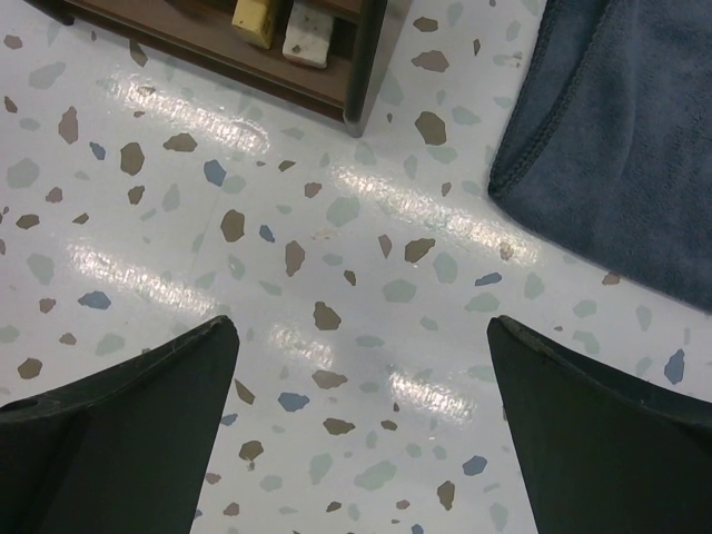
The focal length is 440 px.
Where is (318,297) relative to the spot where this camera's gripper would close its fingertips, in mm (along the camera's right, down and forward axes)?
(-26, -3, 116)

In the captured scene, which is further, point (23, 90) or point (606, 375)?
point (23, 90)

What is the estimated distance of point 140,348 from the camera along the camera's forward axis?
268mm

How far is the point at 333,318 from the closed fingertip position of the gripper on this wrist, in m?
0.119

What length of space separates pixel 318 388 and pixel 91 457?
0.203 meters

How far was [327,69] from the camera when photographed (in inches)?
8.19

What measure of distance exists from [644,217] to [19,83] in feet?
1.216

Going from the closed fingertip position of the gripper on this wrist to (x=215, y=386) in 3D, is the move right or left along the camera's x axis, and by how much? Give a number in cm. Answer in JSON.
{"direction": "left", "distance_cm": 4.3}

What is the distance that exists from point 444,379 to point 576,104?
17.7 cm

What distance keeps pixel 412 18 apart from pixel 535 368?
0.221 meters

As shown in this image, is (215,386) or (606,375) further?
(215,386)

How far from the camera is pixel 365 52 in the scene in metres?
0.170

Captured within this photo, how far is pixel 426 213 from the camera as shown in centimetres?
26.0

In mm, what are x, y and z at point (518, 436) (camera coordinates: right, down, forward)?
(43, 46, 122)

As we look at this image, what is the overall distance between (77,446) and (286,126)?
21.8 centimetres

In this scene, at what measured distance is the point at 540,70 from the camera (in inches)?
9.69

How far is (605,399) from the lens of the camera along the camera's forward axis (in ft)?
0.258

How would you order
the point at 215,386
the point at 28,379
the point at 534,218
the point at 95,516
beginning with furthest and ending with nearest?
the point at 28,379 → the point at 534,218 → the point at 215,386 → the point at 95,516

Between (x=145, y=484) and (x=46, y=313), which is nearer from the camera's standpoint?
(x=145, y=484)

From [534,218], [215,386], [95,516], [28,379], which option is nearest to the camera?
[95,516]

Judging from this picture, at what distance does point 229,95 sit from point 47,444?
0.763 feet

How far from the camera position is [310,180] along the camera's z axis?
0.258 m

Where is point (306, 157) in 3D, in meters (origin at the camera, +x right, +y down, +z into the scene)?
(-0.034, -0.068, 0.257)

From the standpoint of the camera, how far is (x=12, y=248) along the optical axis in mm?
262

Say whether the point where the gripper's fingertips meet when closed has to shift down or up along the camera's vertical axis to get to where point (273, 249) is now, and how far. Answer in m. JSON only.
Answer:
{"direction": "up", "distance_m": 0.032}

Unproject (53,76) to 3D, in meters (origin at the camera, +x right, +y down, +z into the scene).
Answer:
(-0.181, -0.115, 0.252)

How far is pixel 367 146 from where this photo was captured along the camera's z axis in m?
0.256
